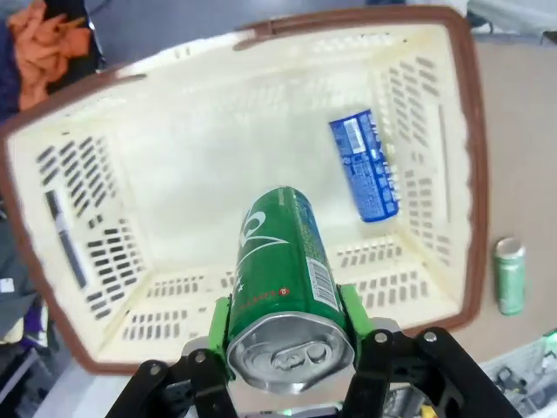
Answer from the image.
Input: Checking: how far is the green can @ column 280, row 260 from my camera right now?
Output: 13.3 centimetres.
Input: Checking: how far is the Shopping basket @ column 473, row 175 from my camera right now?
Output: 20.9 centimetres.
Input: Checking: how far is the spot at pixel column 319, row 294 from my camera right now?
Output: 11.6 centimetres.
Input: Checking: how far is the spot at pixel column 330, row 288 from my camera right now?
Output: 12.5 centimetres.
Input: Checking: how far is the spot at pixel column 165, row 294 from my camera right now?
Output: 37.4 centimetres.
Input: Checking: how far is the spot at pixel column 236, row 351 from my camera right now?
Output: 10.7 centimetres.
